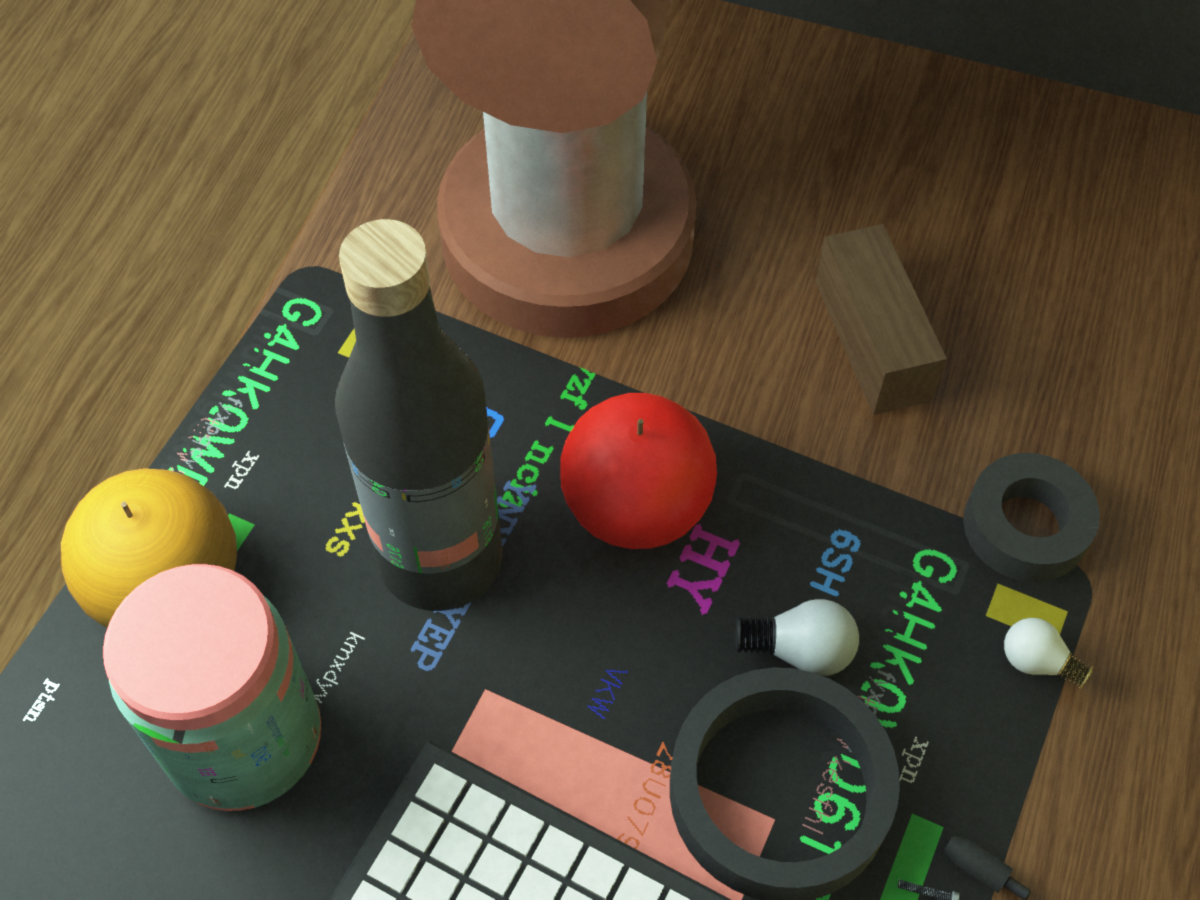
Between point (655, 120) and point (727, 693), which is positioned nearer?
point (727, 693)

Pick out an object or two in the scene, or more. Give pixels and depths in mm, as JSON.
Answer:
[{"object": "bolt", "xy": [928, 891], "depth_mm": 647}, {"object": "bulb", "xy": [1042, 651], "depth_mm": 684}]

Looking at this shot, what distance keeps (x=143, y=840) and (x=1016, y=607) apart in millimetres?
408

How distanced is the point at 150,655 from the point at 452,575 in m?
0.148

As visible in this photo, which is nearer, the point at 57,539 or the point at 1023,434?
the point at 1023,434

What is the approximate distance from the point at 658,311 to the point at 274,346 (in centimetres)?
20.1

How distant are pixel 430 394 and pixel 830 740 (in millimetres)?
248

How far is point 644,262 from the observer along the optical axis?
0.780 metres

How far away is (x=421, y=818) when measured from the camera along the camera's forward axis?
650 millimetres

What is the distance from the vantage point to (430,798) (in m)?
0.655

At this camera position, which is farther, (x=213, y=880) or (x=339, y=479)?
(x=339, y=479)

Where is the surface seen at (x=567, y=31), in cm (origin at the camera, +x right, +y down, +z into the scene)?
(-1.3, -17.0, 62.5)

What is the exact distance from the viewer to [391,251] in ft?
1.757

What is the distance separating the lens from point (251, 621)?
596 millimetres

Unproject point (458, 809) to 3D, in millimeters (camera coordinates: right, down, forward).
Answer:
(-60, 153, 652)

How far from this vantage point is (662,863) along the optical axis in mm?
646

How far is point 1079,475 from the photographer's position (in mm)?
735

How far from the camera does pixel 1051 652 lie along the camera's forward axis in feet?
2.246
